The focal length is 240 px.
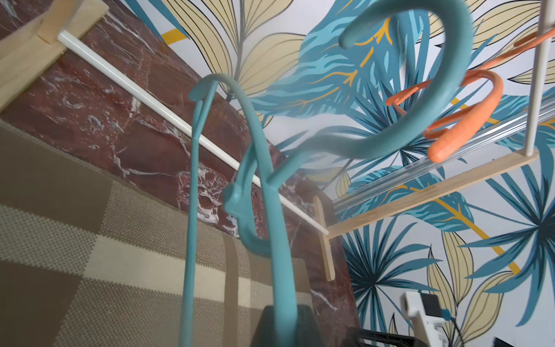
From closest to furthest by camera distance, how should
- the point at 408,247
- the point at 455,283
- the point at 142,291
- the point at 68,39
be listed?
the point at 142,291 < the point at 68,39 < the point at 455,283 < the point at 408,247

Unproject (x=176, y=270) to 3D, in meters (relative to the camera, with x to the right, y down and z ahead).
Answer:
(-0.101, 0.091, 0.241)

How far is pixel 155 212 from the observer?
249 millimetres

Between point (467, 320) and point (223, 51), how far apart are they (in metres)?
0.769

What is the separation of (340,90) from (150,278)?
0.495 metres

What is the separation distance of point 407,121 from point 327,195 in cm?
79.2

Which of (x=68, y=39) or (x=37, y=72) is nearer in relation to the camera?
(x=37, y=72)

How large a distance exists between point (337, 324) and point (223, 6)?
0.623 meters

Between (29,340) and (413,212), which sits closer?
(29,340)

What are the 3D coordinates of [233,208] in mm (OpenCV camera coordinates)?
(-21, 16, 118)

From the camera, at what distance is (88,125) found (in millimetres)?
261

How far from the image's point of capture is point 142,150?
30.1 cm

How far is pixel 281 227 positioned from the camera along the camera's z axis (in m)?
0.093

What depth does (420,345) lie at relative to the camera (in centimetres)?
26.6

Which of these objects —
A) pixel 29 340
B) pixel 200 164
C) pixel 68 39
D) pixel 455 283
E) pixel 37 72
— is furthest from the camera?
pixel 455 283

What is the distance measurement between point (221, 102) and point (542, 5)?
0.477m

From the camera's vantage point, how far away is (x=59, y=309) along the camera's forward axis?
163 millimetres

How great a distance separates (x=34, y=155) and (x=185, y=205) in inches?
6.03

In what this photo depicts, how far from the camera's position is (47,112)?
0.234 meters

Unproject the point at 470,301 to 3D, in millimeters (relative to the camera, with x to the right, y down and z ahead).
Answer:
(460, 285, 542)

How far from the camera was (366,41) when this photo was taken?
1.536 feet

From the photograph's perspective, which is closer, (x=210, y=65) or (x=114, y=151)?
(x=114, y=151)

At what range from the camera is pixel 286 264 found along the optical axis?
0.085 meters
